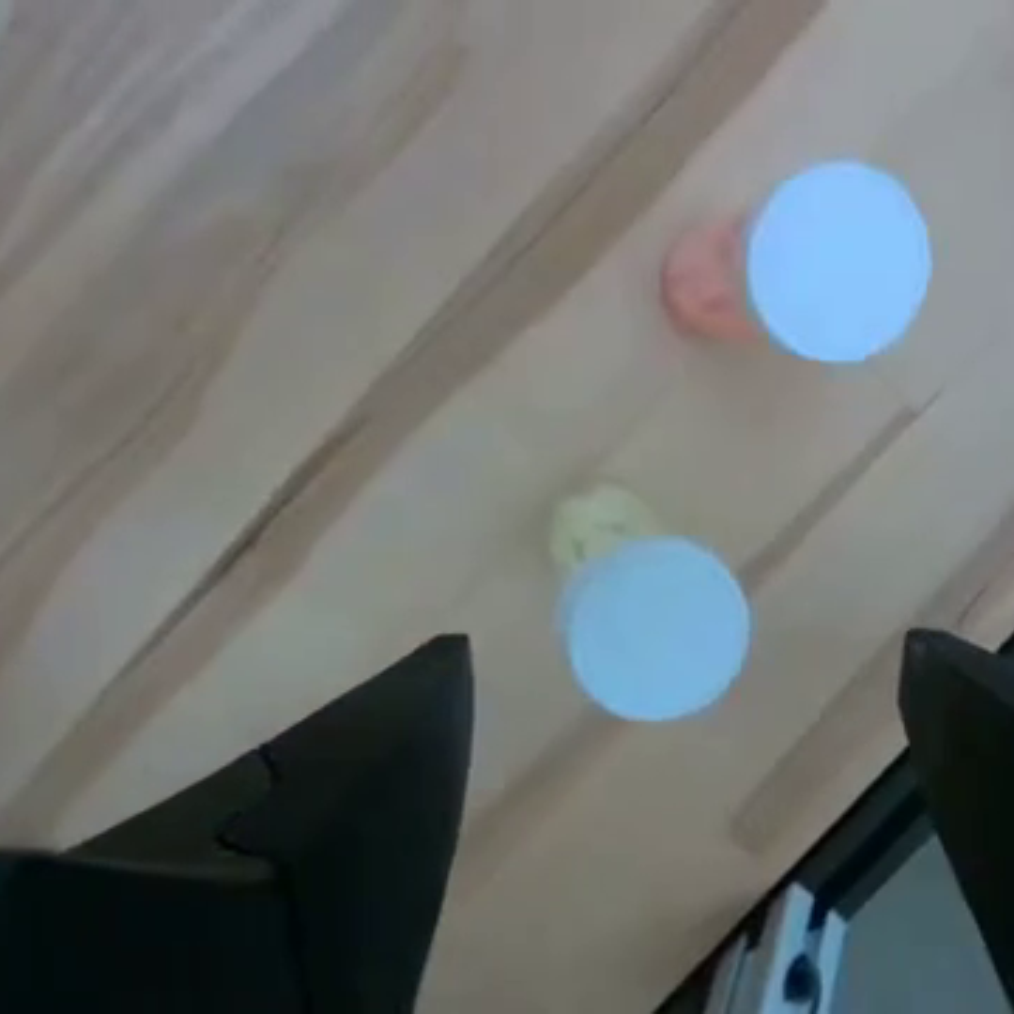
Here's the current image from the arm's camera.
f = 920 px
Where should a robot be, right or left of the pinkish bottle located at (806,260), to pull it away from the side edge of the picture it's nearest?
Answer:
left
Trimming a strip off just one side edge, which side, left or right, would you crop to cut out the pinkish bottle located at (806,260) but keep the yellowish bottle located at (649,604)?
Answer:
right
